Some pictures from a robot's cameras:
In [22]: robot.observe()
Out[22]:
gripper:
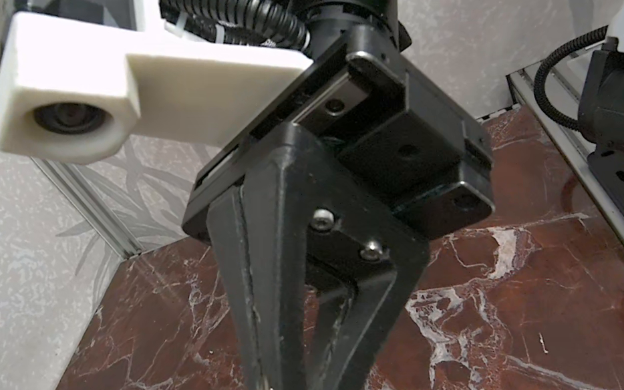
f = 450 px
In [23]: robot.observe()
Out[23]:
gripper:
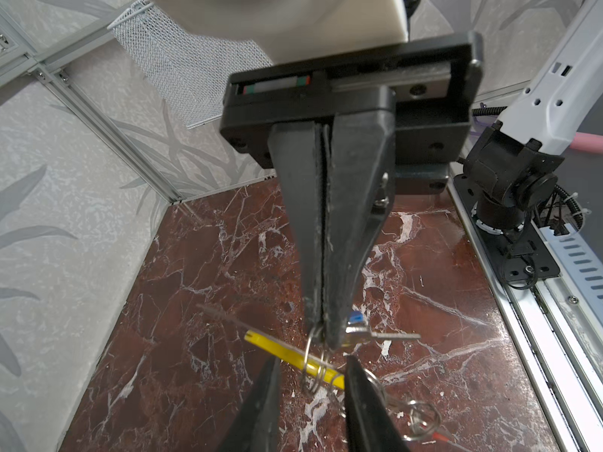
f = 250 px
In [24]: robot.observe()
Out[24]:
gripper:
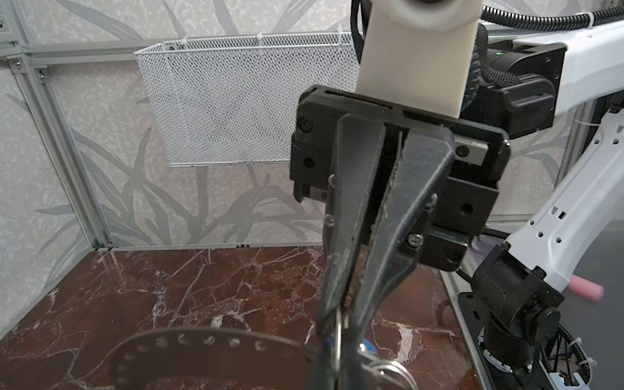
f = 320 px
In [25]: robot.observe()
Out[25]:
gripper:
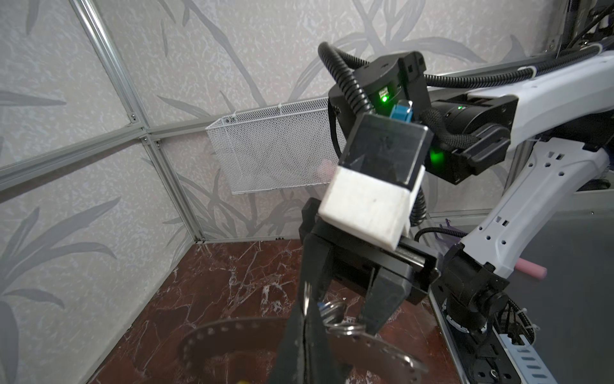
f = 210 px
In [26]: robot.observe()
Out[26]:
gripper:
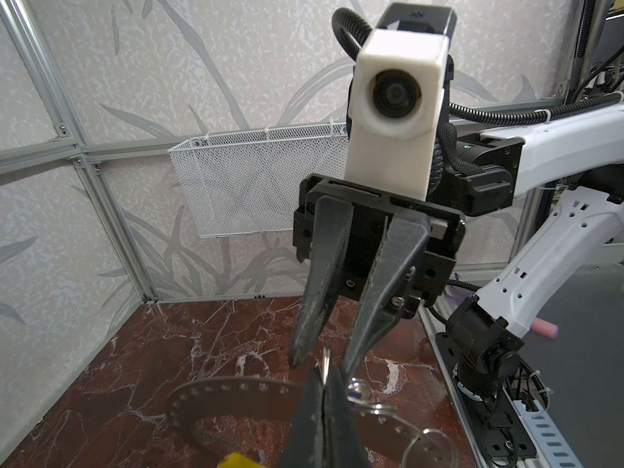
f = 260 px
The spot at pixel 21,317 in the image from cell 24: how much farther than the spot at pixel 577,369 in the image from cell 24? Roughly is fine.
18 cm

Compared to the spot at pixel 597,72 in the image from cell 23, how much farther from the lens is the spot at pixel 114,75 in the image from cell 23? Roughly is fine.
35 cm

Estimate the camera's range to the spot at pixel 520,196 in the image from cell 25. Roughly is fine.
31 cm

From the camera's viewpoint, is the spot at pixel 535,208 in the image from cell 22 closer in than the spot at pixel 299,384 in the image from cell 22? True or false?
false

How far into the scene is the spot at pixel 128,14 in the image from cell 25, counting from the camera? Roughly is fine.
53 cm

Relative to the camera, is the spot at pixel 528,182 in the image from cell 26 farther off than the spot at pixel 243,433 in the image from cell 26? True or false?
false

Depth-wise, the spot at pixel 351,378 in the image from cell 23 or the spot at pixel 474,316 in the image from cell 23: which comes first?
the spot at pixel 351,378 in the image from cell 23

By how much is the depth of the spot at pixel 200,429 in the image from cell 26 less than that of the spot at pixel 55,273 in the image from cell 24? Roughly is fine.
24 cm

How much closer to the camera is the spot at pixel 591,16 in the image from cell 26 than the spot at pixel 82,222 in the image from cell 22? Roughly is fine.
38 cm

